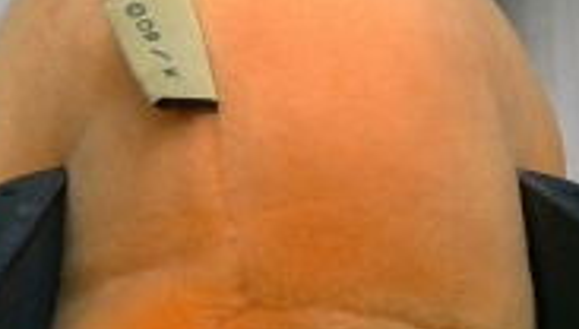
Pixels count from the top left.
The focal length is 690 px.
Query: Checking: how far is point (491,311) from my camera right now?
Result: About 79 mm
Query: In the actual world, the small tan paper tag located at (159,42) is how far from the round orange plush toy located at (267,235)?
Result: About 26 mm
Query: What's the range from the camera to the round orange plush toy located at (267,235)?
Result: About 74 mm
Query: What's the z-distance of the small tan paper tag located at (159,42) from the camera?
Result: About 80 mm
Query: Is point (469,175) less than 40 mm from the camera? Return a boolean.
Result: False
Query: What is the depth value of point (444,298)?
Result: About 76 mm
